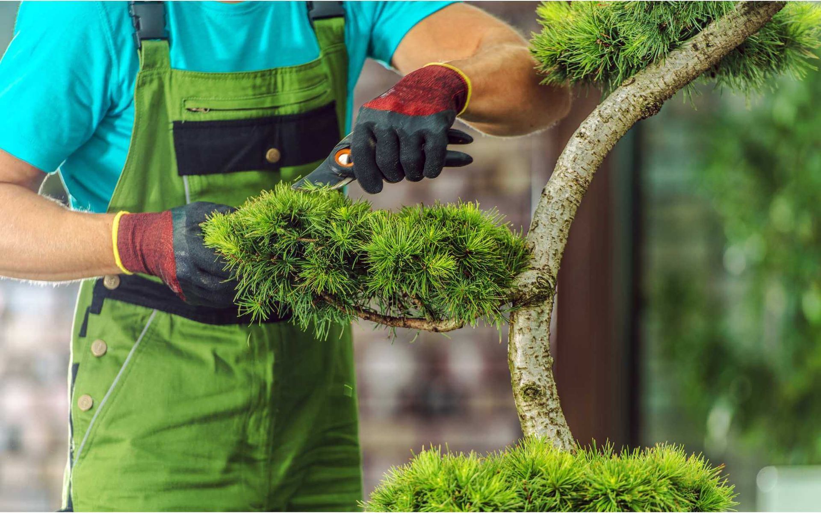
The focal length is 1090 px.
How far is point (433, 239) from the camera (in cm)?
99.7
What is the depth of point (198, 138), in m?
1.334
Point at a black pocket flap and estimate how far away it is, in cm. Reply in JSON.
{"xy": [255, 143], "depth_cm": 135.7}
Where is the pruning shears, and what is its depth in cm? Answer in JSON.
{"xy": [344, 163], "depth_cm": 111.4}
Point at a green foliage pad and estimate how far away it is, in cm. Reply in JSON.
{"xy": [365, 257], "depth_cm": 102.0}
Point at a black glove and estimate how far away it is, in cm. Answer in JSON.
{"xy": [411, 129], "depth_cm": 109.7}
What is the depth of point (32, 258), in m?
1.243
